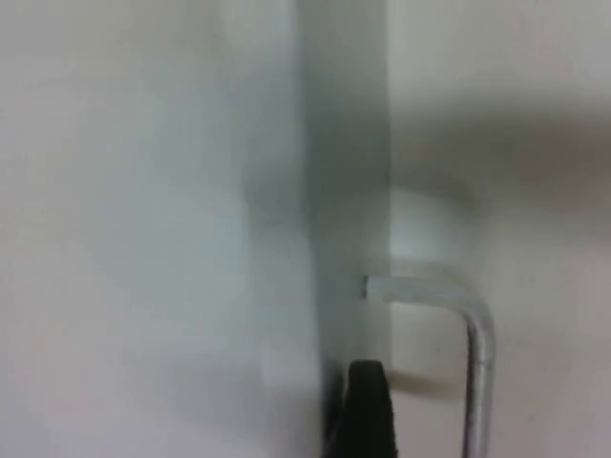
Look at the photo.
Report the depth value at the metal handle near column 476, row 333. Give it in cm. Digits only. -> 15.7
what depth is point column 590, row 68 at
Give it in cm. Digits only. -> 12.8
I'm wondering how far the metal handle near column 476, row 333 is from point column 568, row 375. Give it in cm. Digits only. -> 2.4
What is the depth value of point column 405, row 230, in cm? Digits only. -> 15.9
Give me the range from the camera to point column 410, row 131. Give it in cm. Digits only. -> 15.0
